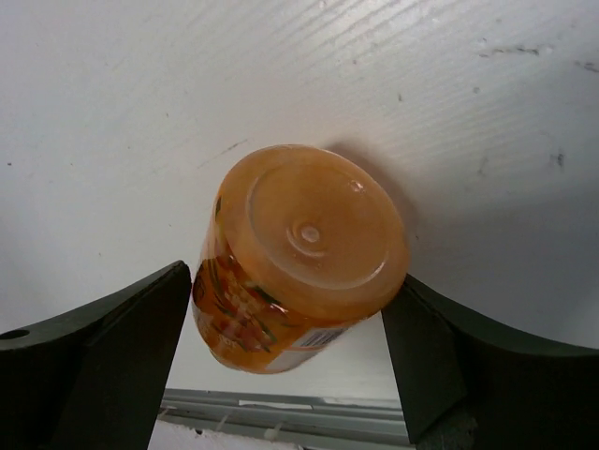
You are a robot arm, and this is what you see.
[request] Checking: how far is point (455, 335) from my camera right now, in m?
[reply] 0.08 meters
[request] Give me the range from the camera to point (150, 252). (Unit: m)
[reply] 0.24 meters
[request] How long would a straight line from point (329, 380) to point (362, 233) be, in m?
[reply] 0.14 meters
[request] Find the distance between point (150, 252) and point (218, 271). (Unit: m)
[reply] 0.16 meters
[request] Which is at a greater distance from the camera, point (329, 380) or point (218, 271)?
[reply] Point (329, 380)
